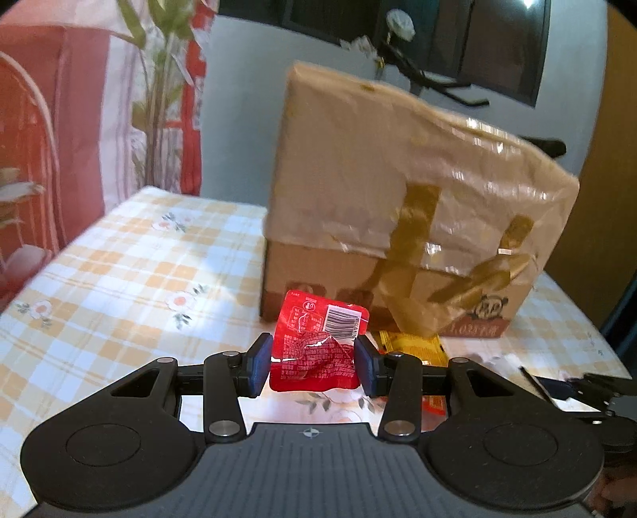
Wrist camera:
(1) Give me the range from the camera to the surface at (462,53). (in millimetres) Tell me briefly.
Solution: The surface at (462,53) sits 1142 mm from the camera.
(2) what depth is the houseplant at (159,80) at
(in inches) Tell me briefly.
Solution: The distance between the lens and the houseplant at (159,80) is 17.5 in.
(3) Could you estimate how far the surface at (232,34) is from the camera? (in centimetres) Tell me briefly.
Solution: The depth of the surface at (232,34) is 79.5 cm.
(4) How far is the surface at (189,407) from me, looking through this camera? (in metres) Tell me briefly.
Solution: The surface at (189,407) appears at a camera distance of 0.183 m.
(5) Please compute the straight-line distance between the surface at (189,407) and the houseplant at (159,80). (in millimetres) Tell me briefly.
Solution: Straight-line distance, the surface at (189,407) to the houseplant at (159,80): 583 mm.
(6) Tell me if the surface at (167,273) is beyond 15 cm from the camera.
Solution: yes
